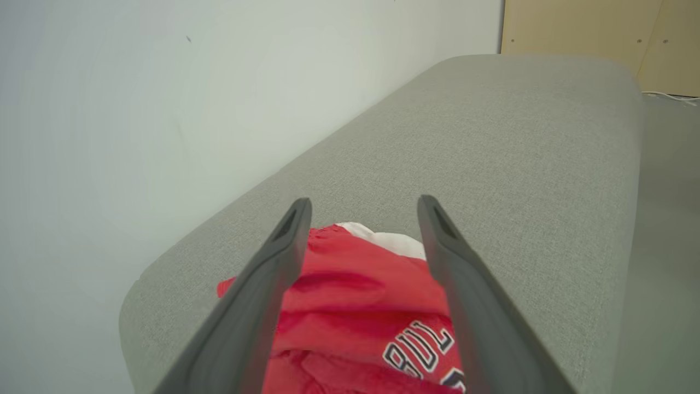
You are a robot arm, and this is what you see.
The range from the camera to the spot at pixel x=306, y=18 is 46.1 centimeters.
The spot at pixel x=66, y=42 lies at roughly 27.9 centimeters from the camera.
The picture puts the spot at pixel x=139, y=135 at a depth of 37.1 centimeters.
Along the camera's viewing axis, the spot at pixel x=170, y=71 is 36.6 centimeters out.
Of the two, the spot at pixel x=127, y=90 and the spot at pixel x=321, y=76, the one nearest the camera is the spot at pixel x=127, y=90.
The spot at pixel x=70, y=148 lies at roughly 32.4 centimeters from the camera.
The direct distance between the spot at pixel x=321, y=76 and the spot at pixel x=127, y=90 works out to 31.4 centimeters.
